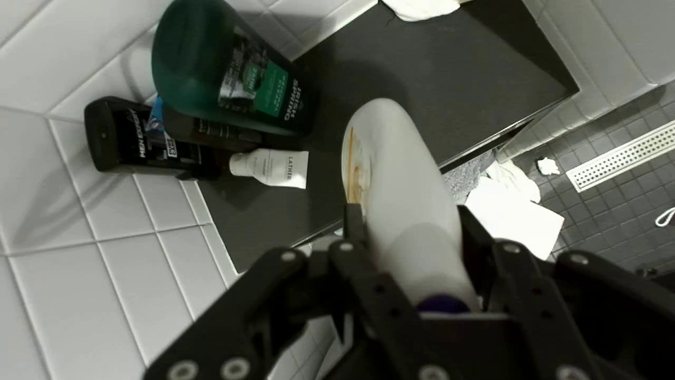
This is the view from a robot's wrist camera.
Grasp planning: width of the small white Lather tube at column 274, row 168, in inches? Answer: I'd put it at 2 inches.
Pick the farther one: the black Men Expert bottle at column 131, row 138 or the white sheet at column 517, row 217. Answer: My answer is the white sheet.
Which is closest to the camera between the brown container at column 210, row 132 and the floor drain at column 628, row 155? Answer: The brown container, by the look of it.
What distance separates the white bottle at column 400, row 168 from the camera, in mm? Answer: 161 millimeters or so.
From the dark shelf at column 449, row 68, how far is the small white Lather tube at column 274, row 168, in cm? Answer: Roughly 24 centimeters.
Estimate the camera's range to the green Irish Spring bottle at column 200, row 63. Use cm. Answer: Its depth is about 27 centimeters.
